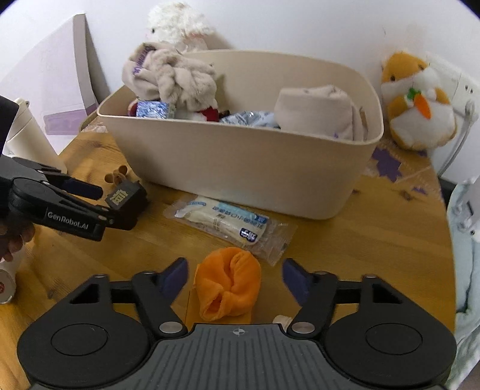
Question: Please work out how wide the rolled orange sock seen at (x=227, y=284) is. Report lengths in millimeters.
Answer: Around 48mm across.

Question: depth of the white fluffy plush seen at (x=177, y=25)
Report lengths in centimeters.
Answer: Its depth is about 26.7cm.

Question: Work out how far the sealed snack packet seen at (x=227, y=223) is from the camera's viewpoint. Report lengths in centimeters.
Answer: It's about 21.2cm away.

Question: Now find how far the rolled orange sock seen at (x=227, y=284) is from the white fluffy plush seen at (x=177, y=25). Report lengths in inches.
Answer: About 15.3in.

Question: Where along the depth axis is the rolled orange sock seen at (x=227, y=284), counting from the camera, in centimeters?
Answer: Somewhere near 14.7cm.

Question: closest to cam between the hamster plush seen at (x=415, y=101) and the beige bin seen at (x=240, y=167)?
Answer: The beige bin is closer to the camera.

